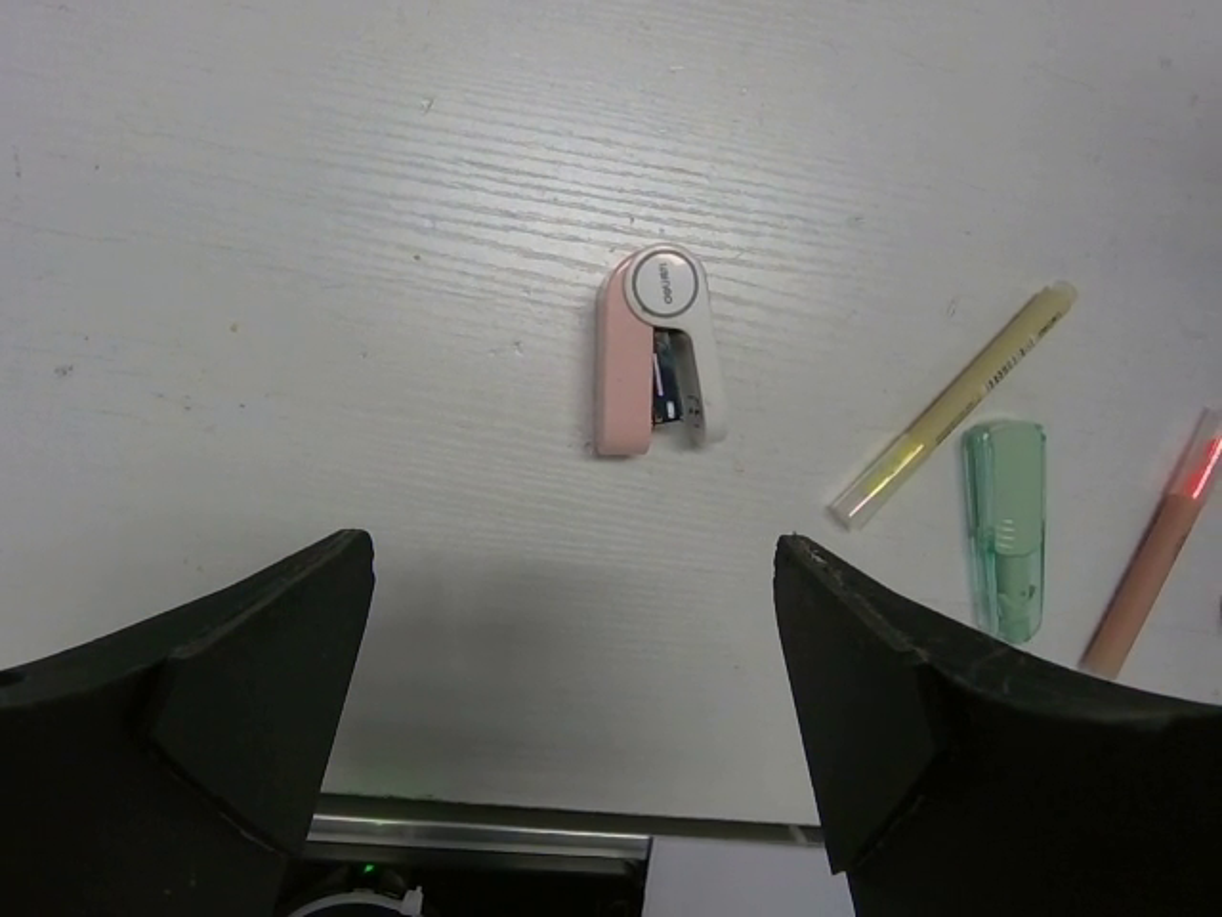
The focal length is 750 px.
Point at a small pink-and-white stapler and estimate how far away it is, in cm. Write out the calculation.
Location: (659, 373)
Opposite edges: (645, 250), (659, 425)
Size in pixels = sqrt((659 - 645)^2 + (425 - 250)^2) = 176 px
Physical size: about 5.5 cm
Distance = focal length * physical size / size in pixels = 750 * 5.5 / 176 = 23.4 cm
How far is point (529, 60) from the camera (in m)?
0.245
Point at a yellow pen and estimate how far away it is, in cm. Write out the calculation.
Location: (1045, 310)
Opposite edges: (840, 522), (1070, 285)
Size in pixels = sqrt((1070 - 840)^2 + (522 - 285)^2) = 330 px
Physical size: about 12.0 cm
Distance = focal length * physical size / size in pixels = 750 * 12.0 / 330 = 27.3 cm
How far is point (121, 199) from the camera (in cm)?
23.3
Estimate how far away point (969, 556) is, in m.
0.284
